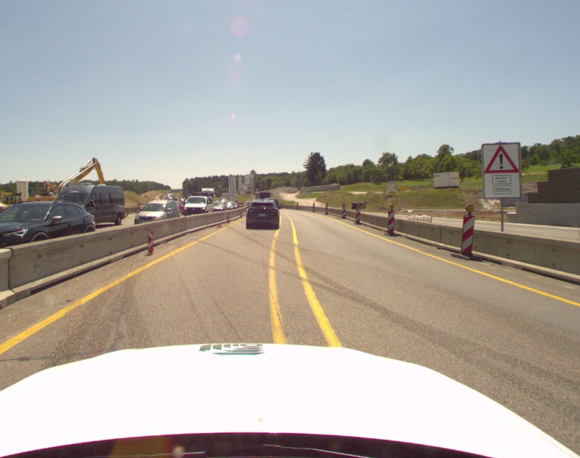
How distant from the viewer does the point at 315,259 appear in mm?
10328

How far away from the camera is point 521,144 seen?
50.0 ft

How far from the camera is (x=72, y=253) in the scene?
23.8ft

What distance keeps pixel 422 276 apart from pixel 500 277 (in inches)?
65.5

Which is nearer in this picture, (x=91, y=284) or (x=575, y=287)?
(x=91, y=284)

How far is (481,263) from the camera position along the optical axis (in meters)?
10.7

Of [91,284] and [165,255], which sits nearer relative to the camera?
[91,284]

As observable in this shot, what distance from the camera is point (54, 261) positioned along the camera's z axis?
6.60m

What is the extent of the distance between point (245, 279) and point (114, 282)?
95.3 inches

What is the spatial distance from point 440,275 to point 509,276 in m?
1.50

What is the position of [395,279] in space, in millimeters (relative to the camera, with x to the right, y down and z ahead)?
(1884, 914, 7810)

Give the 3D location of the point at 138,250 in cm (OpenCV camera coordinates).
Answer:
(-447, 64, 1090)

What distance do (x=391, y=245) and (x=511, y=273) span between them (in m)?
5.17

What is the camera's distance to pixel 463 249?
11443mm

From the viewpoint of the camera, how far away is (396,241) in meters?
16.1

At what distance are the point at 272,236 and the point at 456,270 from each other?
27.7ft

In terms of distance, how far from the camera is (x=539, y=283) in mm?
8242

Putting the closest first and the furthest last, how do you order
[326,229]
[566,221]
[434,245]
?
1. [434,245]
2. [326,229]
3. [566,221]

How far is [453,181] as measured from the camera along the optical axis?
82.9 metres

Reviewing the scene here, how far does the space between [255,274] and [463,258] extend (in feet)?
21.2

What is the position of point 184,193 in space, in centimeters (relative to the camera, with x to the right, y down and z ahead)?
(-2150, -693, 7521)

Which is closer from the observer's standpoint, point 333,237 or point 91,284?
point 91,284

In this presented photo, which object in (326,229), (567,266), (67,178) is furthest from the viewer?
(67,178)
